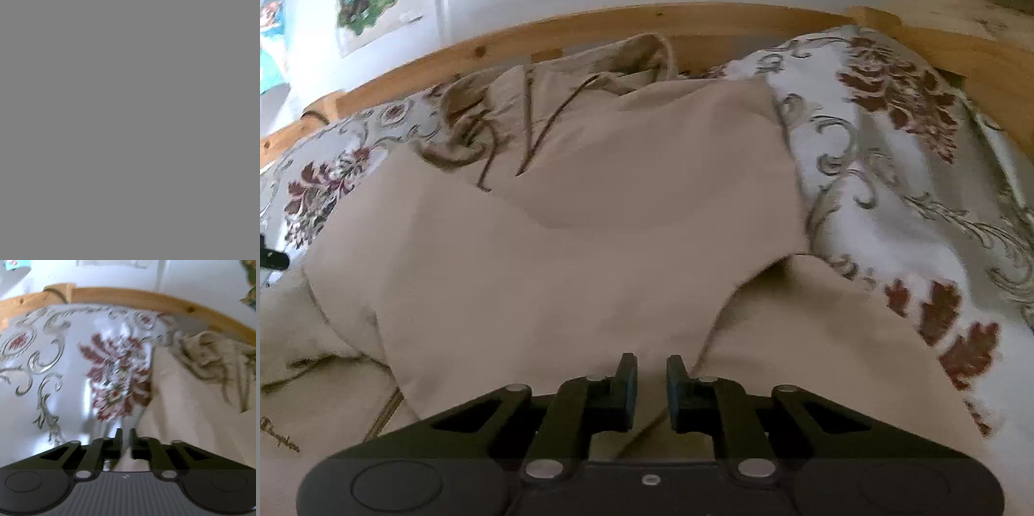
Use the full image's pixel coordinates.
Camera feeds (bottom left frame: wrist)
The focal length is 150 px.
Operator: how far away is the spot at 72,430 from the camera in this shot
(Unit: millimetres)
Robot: 157 millimetres
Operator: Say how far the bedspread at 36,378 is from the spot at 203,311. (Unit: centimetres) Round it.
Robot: 46 centimetres
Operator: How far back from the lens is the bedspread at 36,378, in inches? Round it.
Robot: 6 inches
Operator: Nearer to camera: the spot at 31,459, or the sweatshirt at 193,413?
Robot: the spot at 31,459
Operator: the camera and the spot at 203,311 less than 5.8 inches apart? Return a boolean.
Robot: false
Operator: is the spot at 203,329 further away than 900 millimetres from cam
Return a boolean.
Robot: false
